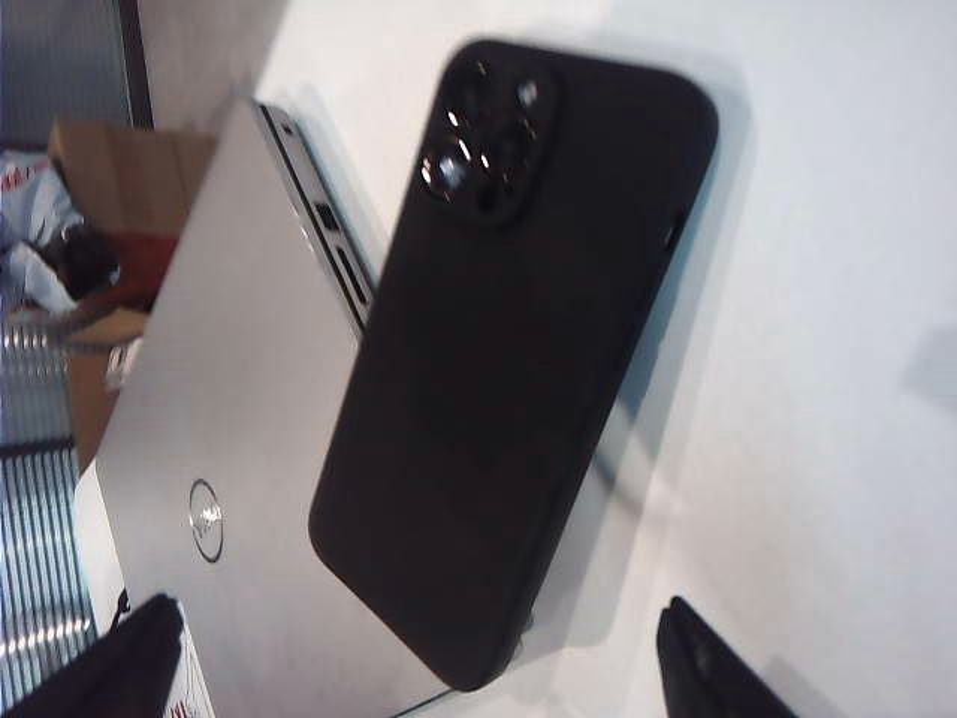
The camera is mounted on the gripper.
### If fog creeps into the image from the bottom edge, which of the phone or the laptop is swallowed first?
The laptop.

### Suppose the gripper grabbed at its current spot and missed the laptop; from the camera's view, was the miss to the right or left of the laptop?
Right.

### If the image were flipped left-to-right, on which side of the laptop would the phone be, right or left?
Left.

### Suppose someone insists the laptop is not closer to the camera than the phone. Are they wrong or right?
Right.

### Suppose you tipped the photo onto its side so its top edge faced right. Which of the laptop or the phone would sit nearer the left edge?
The laptop.

